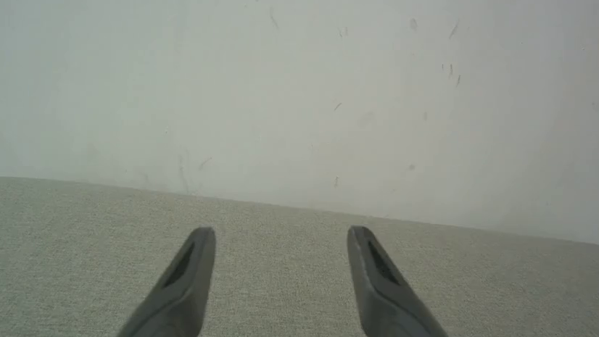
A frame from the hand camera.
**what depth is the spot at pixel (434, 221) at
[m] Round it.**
Around 0.68 m

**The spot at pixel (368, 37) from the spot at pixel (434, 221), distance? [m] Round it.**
Around 0.36 m

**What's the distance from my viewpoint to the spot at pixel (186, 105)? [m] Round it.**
Around 0.55 m

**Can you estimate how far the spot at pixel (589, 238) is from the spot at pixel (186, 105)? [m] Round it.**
Around 0.84 m

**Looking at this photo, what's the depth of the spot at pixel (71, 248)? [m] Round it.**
Around 0.31 m

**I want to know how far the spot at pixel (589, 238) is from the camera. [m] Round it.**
Around 0.73 m

